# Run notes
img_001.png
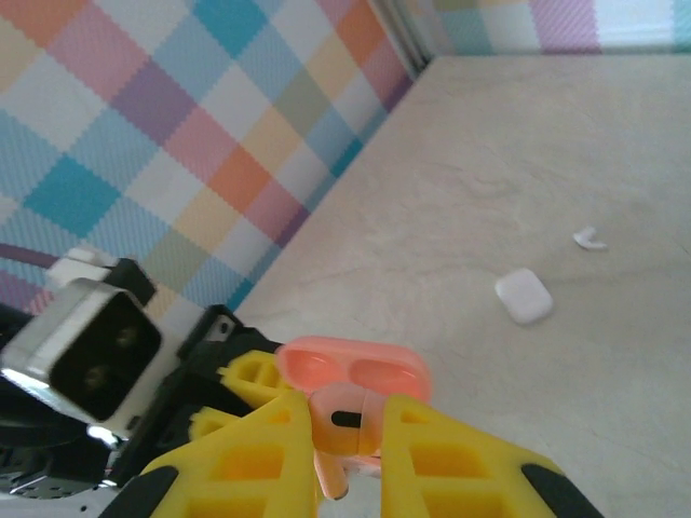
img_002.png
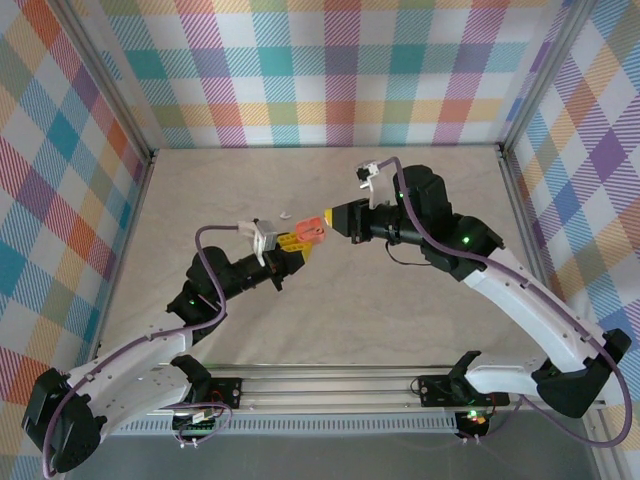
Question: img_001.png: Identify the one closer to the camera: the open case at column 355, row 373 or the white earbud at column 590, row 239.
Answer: I'd say the open case.

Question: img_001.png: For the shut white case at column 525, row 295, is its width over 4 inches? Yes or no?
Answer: no

